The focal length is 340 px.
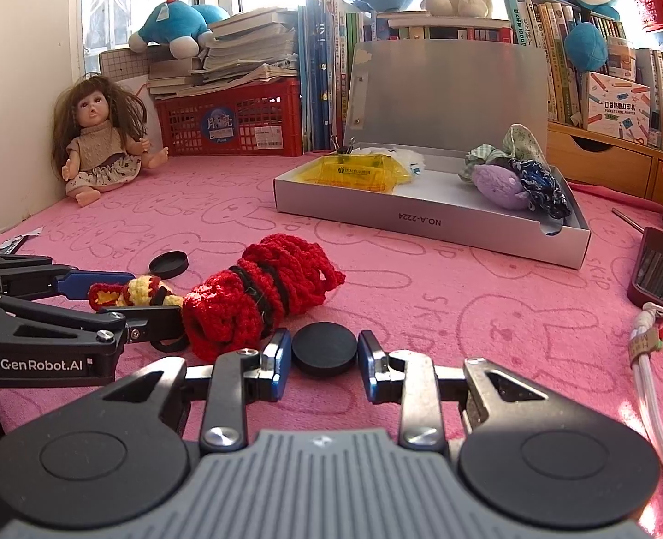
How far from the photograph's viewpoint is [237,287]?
0.162m

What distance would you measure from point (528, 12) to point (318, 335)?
60.8cm

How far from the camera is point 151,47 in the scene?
0.597m

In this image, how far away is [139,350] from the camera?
0.180 m

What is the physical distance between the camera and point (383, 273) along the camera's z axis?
9.61 inches

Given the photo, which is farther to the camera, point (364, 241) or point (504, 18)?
point (504, 18)

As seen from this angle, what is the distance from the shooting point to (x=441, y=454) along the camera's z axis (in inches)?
2.18

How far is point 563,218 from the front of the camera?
0.303 meters

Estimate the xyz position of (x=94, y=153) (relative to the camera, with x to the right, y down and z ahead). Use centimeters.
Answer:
(-42.8, -20.6, 48.7)

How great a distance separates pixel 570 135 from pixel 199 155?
0.719 m

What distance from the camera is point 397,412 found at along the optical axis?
145 millimetres

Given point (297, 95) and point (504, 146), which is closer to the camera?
point (504, 146)

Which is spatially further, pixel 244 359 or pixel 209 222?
pixel 209 222

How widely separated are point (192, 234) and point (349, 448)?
0.307 meters

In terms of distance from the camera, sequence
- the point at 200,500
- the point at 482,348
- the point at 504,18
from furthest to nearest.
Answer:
1. the point at 504,18
2. the point at 482,348
3. the point at 200,500

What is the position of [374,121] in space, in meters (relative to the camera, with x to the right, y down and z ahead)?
(0.069, -0.234, 0.508)

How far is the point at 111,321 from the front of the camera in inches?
4.89

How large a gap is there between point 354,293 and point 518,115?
393 mm

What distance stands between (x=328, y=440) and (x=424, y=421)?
21 millimetres

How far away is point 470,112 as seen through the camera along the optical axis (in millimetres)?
446

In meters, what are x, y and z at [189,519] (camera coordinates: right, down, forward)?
(-0.020, 0.036, 0.036)

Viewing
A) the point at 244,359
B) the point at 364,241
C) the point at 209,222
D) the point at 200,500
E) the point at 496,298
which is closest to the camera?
the point at 200,500

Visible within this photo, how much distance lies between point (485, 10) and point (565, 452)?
2.018 feet
